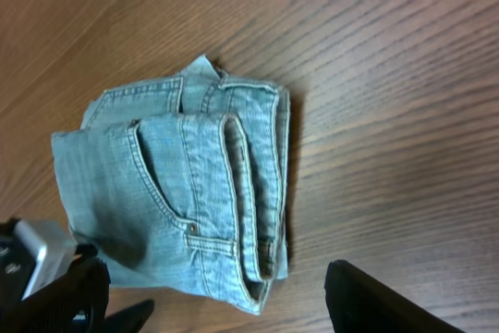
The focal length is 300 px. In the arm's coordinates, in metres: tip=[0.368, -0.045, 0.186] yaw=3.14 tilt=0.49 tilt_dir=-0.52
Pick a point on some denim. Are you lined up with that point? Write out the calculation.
Denim: pixel (170, 162)
Where the gripper would land: (310, 167)
Gap right in the picture ≈ -0.105 m
Gap up in the picture ≈ 0.007 m
Picture right, in the arm's axes = (cos(yaw), sin(yaw)) = (cos(3.14), sin(3.14)) = (-1.000, 0.002)
Picture up, in the arm's axes = (-sin(yaw), cos(yaw)) = (-0.002, -1.000)
Move = gap right × picture right + gap up × picture up = -0.105 × (-1.000, 0.002) + 0.007 × (-0.002, -1.000) = (0.105, -0.007) m
New position = tip + move = (0.368, -0.045) + (0.105, -0.007) = (0.473, -0.052) m
Length of the move = √(0.105² + (-0.007)²) = 0.105 m
Lined up (within 0.02 m)? 0.105 ≥ 0.02, so no
